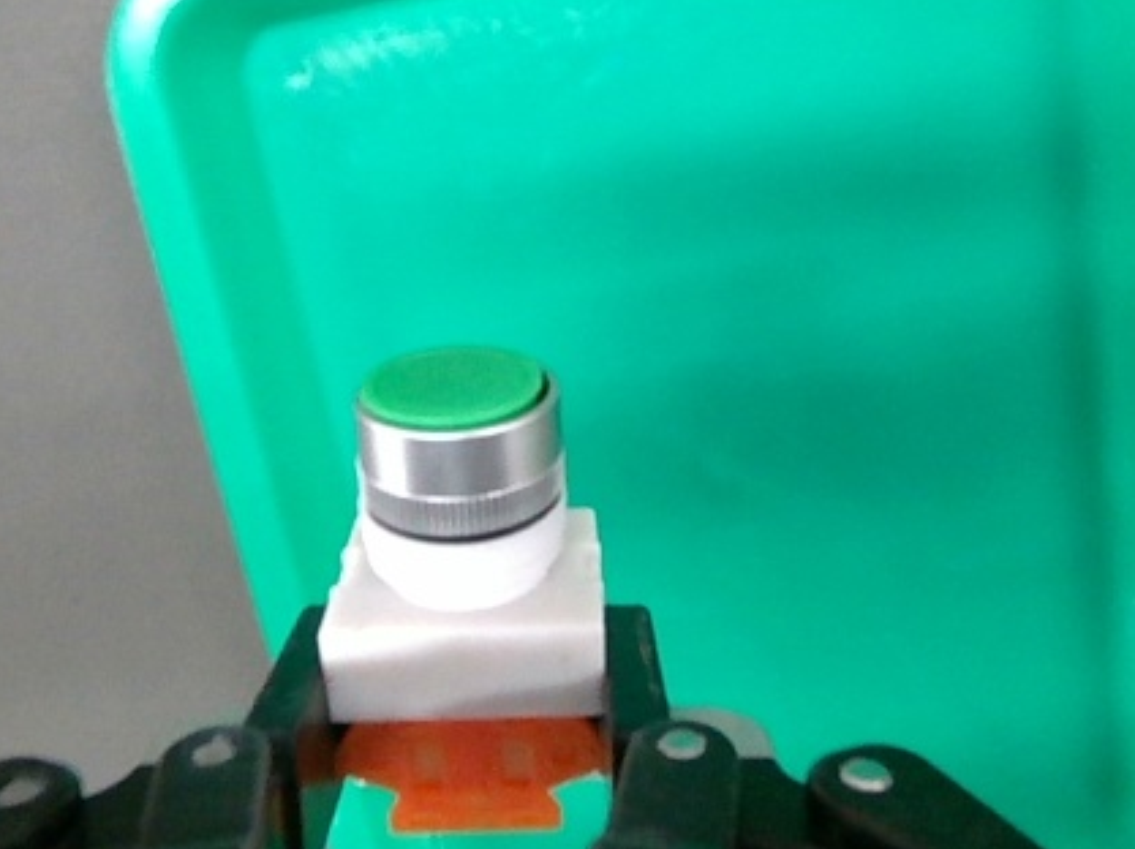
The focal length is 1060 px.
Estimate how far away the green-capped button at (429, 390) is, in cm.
14.1
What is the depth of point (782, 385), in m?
0.291
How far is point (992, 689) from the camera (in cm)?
30.9
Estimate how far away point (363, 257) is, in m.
0.289
